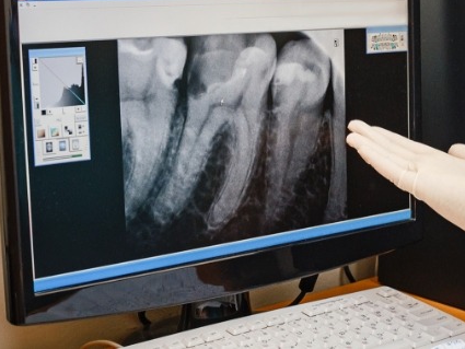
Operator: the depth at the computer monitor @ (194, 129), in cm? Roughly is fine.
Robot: Around 139 cm.
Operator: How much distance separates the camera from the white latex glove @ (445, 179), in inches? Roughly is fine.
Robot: 53 in, roughly.
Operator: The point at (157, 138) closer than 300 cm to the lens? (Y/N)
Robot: Y
